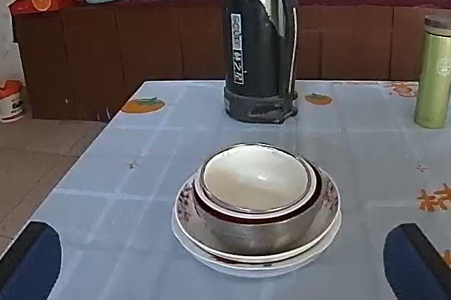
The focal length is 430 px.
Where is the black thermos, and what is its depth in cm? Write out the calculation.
Position in the image: (259, 28)
Endpoints: (222, 24), (297, 24)
Size in the image = 297 - 222 = 75 px
True size ≈ 12.4 cm
Distance = focal length × true size / size in the image = 430 × 12.4 / 75 = 71.1 cm
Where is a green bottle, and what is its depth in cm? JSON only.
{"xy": [436, 74], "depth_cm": 64.5}
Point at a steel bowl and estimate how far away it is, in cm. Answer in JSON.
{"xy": [258, 232], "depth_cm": 36.3}
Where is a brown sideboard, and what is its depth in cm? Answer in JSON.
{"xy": [146, 46], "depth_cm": 257.3}
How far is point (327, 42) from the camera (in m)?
2.363
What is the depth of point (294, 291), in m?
0.381
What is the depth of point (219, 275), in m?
0.410
